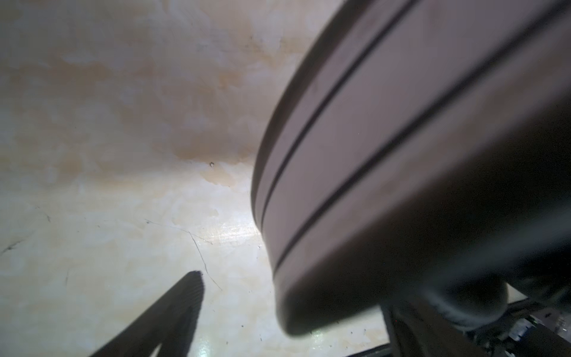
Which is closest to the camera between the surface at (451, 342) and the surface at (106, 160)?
The surface at (451, 342)
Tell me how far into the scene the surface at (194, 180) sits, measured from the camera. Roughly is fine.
16 cm
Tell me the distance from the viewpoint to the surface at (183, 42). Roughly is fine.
14 cm
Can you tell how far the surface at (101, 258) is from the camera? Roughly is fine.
16 cm
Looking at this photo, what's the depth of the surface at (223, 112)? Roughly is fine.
16 cm
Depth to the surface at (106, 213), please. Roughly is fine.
15 cm
